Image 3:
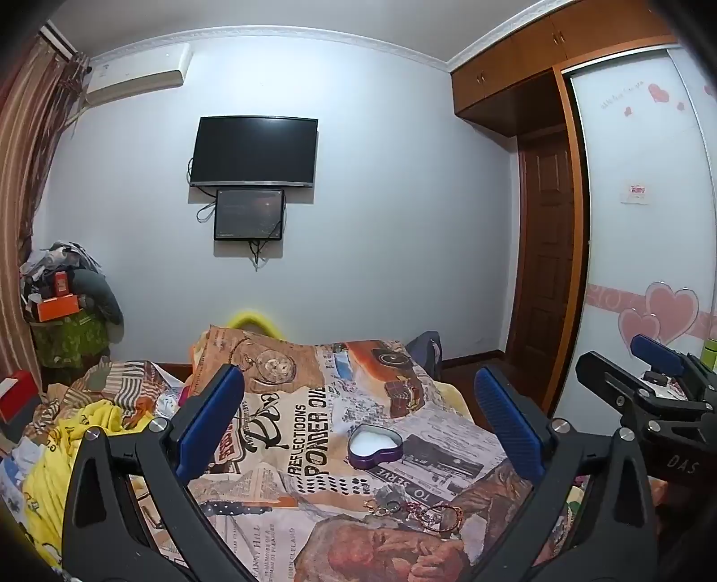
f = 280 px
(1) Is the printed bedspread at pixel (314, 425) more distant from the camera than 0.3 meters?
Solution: yes
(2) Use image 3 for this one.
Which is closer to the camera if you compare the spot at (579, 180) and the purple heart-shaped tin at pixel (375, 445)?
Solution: the purple heart-shaped tin at pixel (375, 445)
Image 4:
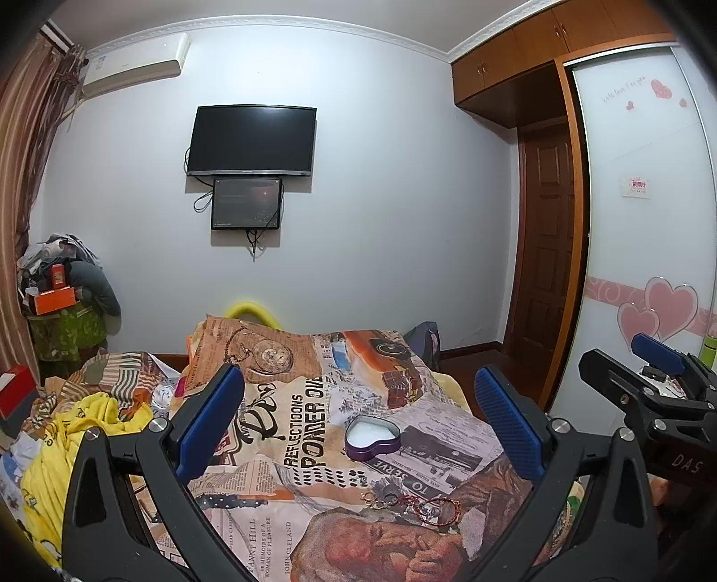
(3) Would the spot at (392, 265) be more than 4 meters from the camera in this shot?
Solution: no
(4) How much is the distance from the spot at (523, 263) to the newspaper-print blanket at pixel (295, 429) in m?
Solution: 2.19 meters
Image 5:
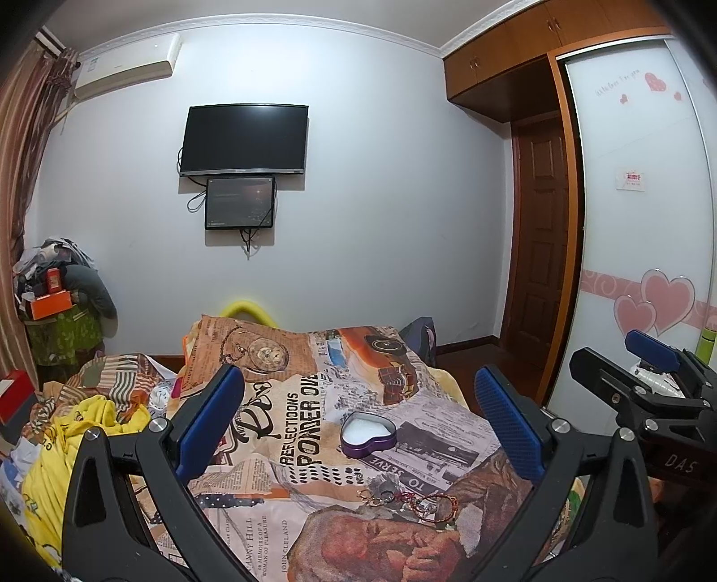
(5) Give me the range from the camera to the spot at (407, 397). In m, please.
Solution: 0.62 meters
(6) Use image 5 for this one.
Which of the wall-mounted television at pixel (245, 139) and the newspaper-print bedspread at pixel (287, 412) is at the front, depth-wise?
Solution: the newspaper-print bedspread
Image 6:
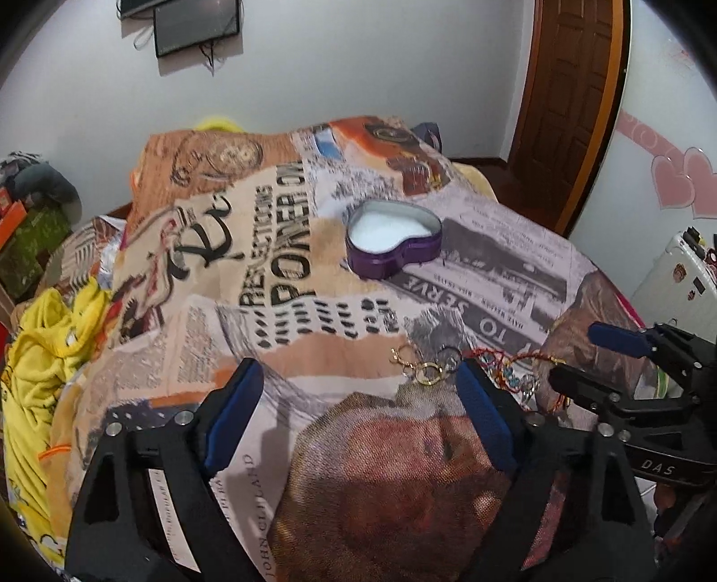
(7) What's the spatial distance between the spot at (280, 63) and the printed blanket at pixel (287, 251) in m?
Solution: 1.28 meters
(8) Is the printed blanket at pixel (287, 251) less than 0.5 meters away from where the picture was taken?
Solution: yes
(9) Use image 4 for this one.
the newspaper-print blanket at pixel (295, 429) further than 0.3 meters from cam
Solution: yes
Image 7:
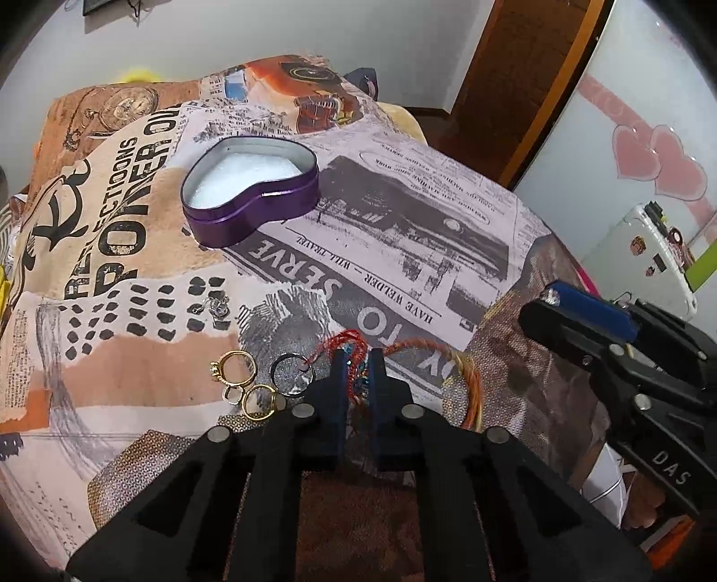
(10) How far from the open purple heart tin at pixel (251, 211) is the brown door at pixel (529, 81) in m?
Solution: 1.92 meters
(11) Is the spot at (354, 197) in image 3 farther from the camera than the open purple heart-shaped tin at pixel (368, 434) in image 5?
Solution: yes
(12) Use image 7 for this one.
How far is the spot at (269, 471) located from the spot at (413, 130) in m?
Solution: 0.54 meters
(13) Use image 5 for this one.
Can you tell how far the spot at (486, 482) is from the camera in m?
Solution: 0.31 meters
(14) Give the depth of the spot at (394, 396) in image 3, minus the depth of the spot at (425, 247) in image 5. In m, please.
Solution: -1.21 meters
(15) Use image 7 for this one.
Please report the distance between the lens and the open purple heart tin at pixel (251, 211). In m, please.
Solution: 0.17 meters
